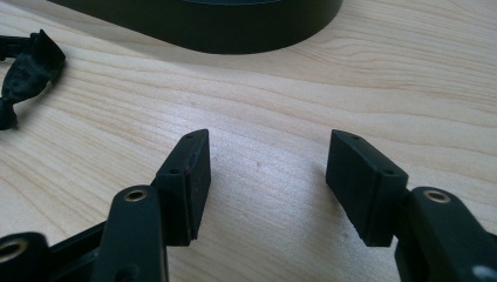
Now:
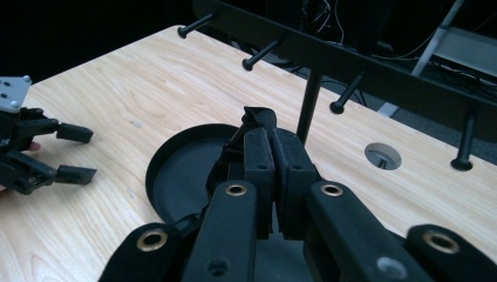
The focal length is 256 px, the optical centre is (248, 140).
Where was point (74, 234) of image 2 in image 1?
out of view
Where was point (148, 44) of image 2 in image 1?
out of view
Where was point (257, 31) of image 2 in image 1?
out of view
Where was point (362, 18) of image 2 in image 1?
out of view
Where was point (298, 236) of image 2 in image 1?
on the gripper
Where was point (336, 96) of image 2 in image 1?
out of view
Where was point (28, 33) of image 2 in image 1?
out of view
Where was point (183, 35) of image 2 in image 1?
out of view
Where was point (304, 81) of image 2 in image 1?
out of view
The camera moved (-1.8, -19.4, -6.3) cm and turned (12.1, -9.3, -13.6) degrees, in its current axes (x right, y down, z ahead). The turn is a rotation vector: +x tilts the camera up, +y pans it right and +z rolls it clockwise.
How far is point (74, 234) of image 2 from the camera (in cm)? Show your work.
Same point in image 1: out of view, so can't triangulate
Depth by eye ~ 27.9 cm
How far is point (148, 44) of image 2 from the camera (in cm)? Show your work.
Same point in image 1: out of view, so can't triangulate
Depth by eye ~ 56.1 cm
